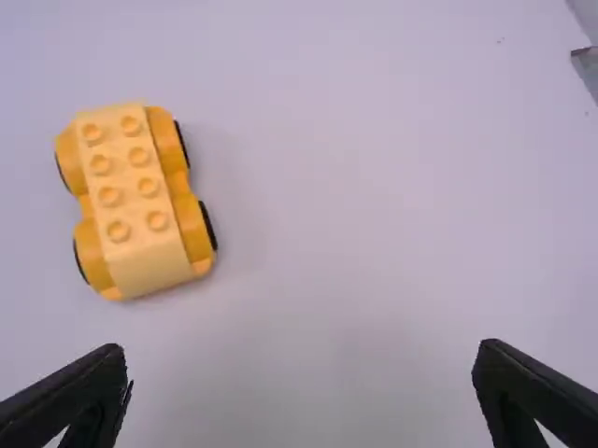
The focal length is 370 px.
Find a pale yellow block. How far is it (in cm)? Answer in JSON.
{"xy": [129, 198], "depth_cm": 16.0}
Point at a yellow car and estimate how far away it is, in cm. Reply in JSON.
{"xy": [144, 235], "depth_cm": 15.7}
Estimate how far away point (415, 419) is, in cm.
19.0
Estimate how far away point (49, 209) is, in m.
0.191
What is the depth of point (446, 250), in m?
0.221
